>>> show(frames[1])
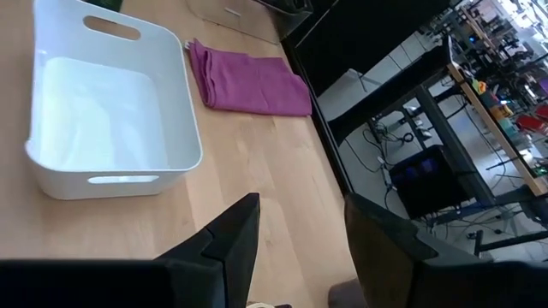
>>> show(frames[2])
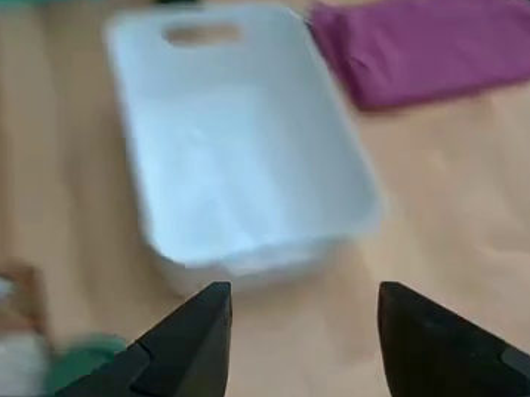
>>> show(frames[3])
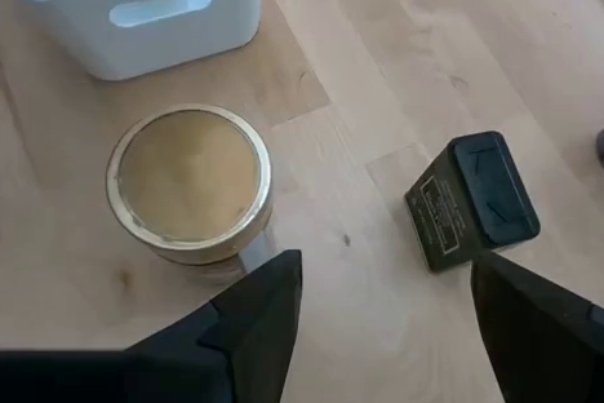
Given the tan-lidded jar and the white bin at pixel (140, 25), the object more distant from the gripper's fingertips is the white bin.
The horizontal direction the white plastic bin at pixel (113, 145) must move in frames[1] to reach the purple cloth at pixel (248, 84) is right.
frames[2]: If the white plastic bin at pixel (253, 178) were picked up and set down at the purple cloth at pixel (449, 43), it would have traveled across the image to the right.
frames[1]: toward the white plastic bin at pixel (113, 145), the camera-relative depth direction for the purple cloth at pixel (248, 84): closer
